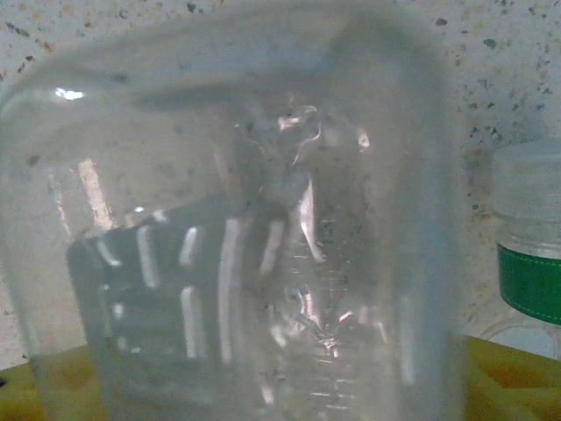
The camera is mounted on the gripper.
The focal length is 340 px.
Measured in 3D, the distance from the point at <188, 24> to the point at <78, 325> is 0.11 meters.
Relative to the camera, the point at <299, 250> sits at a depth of 0.12 meters.
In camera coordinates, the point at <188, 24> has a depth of 0.11 meters.
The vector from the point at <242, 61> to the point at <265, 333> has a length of 0.10 meters.
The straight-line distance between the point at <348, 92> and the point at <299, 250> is 0.06 meters.
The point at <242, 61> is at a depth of 0.11 meters.
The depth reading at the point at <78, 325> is 0.12 meters.
